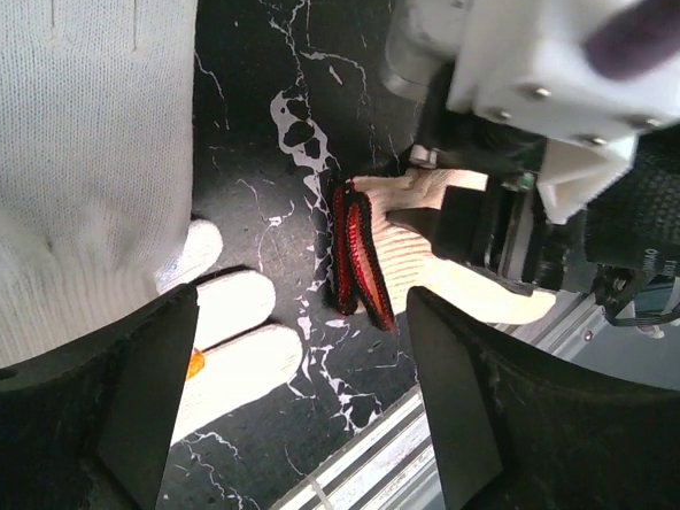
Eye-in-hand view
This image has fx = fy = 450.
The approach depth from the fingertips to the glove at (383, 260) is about 66 millimetres.
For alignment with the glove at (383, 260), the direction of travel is right.
